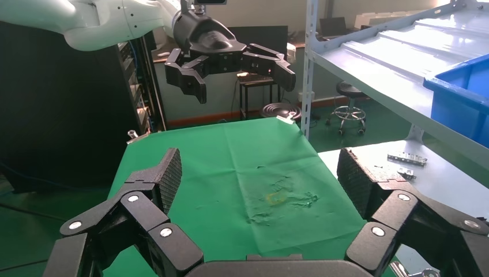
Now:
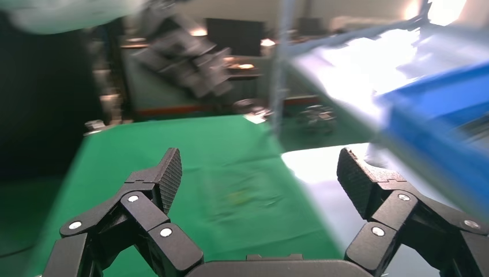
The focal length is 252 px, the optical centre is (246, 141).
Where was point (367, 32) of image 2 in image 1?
[398, 23]
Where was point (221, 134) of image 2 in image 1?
[252, 137]
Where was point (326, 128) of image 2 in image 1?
[359, 128]
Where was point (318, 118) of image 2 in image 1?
[350, 117]
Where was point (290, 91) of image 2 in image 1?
[314, 94]
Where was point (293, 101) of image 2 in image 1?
[320, 103]
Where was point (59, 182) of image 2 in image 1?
[101, 191]
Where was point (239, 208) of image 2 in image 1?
[276, 208]
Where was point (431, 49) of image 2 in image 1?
[474, 35]
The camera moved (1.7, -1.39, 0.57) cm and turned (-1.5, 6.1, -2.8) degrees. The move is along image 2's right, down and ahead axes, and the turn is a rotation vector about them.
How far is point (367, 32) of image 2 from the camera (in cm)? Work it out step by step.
In image 1: (398, 23)
Lens distortion: small
With the camera's turn undone = (398, 23) rotated by (1.5, -6.1, 2.8) degrees = (370, 28)
Disparity in y = 28 - 32 = -4 px, too small to triangulate
Depth ≈ 83.8 cm
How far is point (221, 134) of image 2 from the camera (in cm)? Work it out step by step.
In image 1: (252, 137)
Lens distortion: small
With the camera's turn undone = (252, 137) rotated by (1.5, -6.1, 2.8) degrees = (225, 130)
Disparity in x = 225 - 221 = 4 px, too small to triangulate
Depth ≈ 88.7 cm
